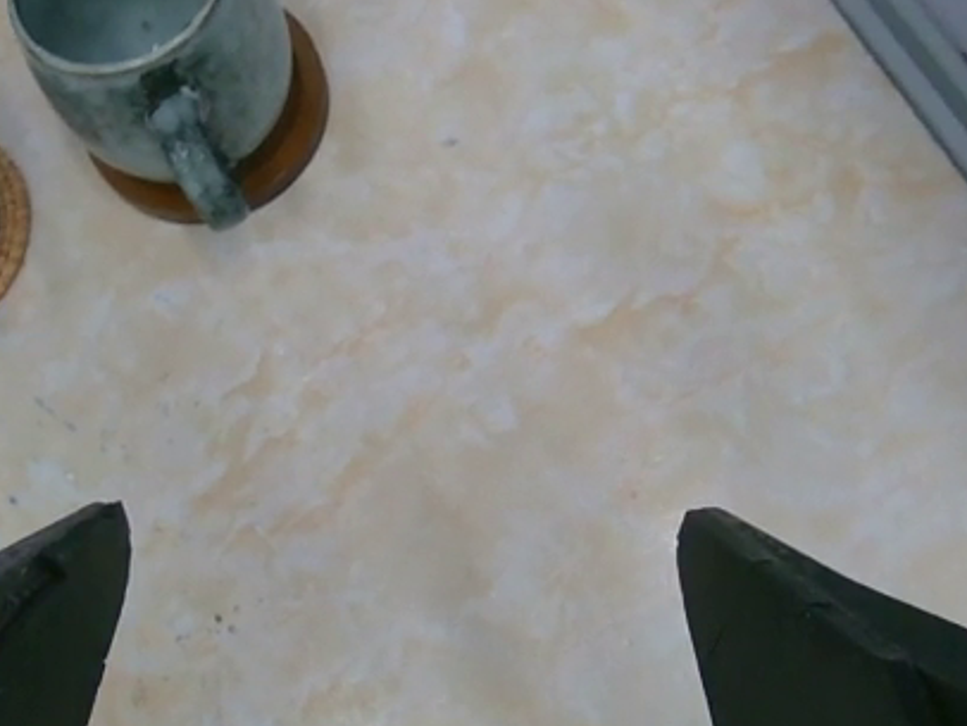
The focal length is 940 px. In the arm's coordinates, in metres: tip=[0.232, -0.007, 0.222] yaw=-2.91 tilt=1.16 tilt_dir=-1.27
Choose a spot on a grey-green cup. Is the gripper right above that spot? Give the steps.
Grey-green cup: pixel (144, 13)
Where the gripper would land: (492, 614)
Gap right in the image ≈ -0.111 m
Gap up in the image ≈ 0.198 m
Image right, in the arm's axes = (cos(yaw), sin(yaw)) = (cos(-2.91), sin(-2.91)) = (-0.973, -0.230)
Image up, in the arm's axes = (-sin(yaw), cos(yaw)) = (0.230, -0.973)
Move = gap right × image right + gap up × image up = -0.111 × (-0.973, -0.230) + 0.198 × (0.230, -0.973) = (0.154, -0.167) m
Goal = tip + move = (0.232, -0.007) + (0.154, -0.167) = (0.386, -0.174) m
Length of the move = √(0.154² + (-0.167)²) = 0.227 m
Lined up (within 0.02 m)? 0.227 ≥ 0.02, so no
